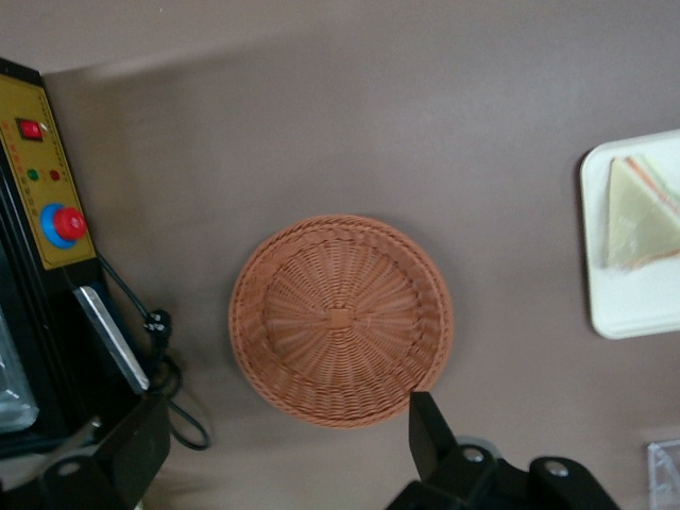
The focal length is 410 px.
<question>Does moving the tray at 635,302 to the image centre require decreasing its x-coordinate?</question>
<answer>Yes.</answer>
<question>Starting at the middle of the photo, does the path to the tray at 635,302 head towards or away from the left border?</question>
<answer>Away from.</answer>
